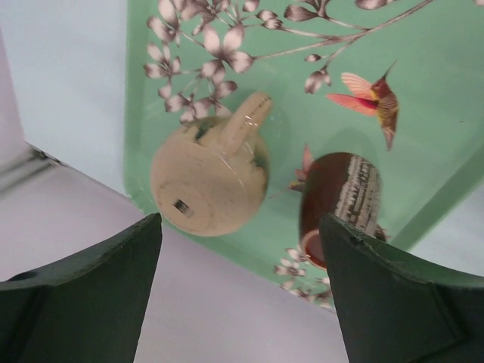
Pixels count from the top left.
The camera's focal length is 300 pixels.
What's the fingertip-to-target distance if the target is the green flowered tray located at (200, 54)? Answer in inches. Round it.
7
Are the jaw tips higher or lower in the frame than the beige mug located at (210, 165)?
lower
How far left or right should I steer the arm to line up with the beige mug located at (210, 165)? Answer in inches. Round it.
left: 1
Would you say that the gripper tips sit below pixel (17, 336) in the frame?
no
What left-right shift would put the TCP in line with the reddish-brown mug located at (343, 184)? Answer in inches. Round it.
right: 3
